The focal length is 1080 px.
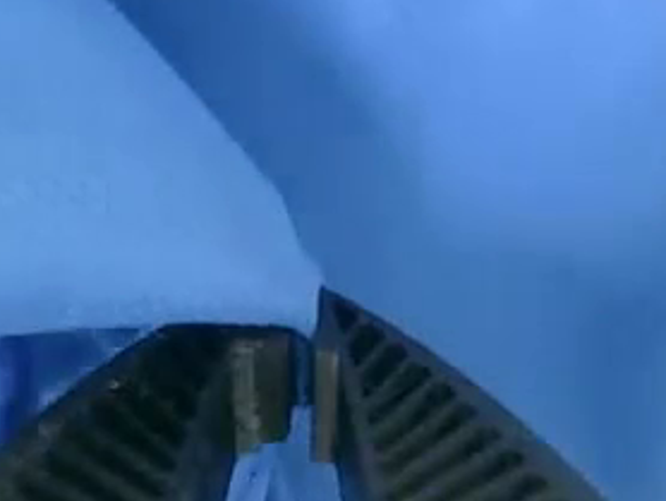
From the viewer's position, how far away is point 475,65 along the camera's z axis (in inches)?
5.37

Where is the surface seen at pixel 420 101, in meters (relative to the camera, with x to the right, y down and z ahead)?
(0.011, -0.019, 0.138)

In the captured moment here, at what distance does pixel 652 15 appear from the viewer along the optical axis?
13.9cm

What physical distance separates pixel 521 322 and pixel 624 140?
0.028m

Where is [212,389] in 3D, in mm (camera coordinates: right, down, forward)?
(-13, 14, 115)

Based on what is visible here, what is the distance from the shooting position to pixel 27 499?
9.6 centimetres

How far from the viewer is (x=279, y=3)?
13.3 centimetres

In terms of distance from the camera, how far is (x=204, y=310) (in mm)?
124

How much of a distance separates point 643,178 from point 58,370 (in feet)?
0.263

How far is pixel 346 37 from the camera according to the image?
135 mm

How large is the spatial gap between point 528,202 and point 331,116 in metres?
0.029

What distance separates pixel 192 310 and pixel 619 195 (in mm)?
59

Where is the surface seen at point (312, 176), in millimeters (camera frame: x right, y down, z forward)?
(-3, -10, 140)

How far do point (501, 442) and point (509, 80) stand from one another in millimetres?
52

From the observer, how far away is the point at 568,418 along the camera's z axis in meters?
0.154

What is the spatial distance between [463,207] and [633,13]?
0.111 ft

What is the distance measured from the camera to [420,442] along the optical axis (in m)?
0.106

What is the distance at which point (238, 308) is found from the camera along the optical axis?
0.413 feet
